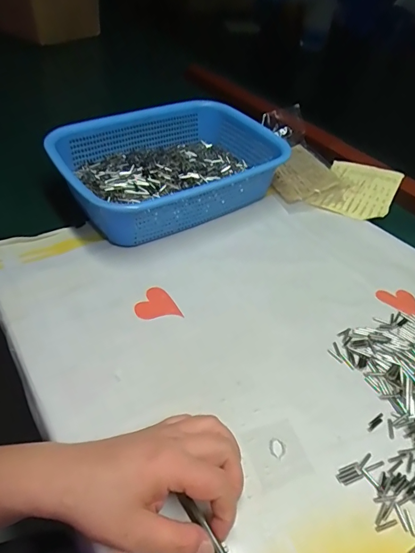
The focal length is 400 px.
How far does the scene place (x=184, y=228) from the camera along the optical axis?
0.500 meters

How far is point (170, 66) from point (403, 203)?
43.81 inches

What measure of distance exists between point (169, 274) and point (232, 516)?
0.819 feet

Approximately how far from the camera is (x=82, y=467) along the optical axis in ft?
0.850

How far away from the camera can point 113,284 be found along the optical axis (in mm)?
438

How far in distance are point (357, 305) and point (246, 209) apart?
200 millimetres

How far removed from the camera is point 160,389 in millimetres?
351

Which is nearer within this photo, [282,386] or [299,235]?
[282,386]

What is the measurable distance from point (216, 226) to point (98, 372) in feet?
0.797

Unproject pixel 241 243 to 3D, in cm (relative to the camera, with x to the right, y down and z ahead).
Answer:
(4.1, -4.0, 48.8)

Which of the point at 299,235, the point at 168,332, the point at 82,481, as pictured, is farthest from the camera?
the point at 299,235

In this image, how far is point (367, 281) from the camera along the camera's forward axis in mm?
458

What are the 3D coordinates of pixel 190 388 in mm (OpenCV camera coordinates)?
(-15, 99, 352)

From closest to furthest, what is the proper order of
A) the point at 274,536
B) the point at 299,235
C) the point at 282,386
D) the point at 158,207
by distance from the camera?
the point at 274,536 < the point at 282,386 < the point at 158,207 < the point at 299,235

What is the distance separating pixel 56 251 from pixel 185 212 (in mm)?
159

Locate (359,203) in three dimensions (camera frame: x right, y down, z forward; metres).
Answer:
(0.211, -0.100, 0.554)

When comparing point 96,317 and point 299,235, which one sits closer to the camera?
point 96,317

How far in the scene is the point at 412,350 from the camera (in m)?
0.393

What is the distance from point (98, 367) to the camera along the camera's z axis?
0.362 metres

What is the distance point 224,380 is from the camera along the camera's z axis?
357mm

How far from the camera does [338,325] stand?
412mm

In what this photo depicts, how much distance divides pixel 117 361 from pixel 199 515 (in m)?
0.146

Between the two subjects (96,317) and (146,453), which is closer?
(146,453)
